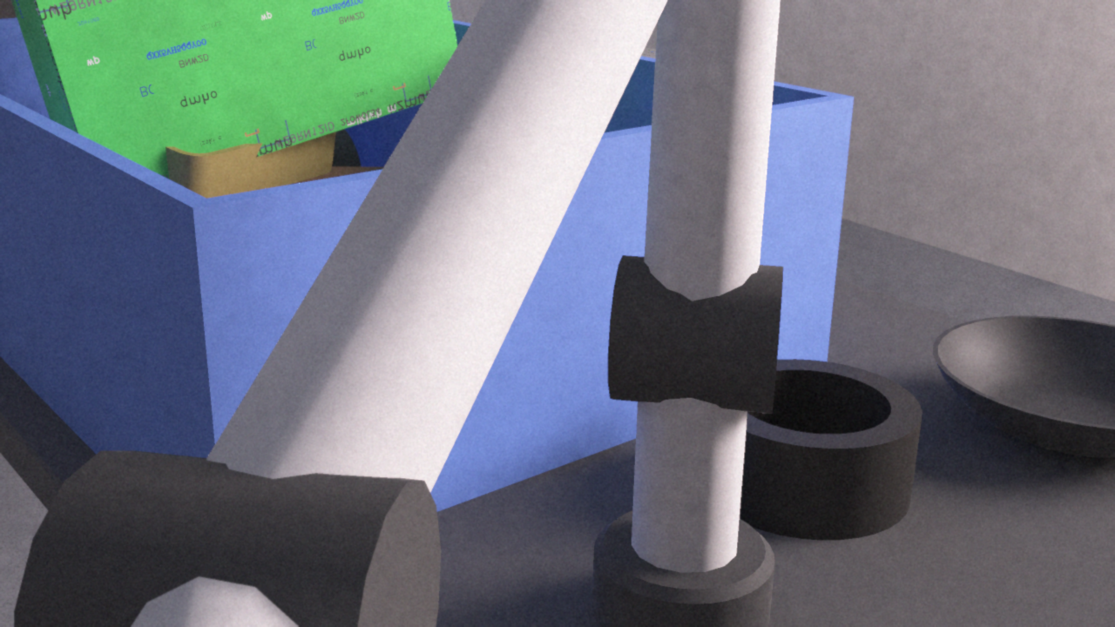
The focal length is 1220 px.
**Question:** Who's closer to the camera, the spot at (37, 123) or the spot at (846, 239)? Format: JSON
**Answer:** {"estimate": "spot at (37, 123)"}

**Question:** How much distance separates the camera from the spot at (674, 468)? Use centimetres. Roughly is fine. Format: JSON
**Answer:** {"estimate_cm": 47}

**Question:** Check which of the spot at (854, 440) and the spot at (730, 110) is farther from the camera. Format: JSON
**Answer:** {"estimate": "spot at (854, 440)"}

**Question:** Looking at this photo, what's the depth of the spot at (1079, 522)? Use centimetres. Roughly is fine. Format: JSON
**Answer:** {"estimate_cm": 59}

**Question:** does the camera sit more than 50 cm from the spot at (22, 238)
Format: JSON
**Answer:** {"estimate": true}

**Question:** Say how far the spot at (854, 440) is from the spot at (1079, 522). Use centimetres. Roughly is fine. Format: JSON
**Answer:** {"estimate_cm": 13}

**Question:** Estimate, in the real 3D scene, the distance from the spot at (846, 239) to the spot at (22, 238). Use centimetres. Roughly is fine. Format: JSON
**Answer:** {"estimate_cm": 330}

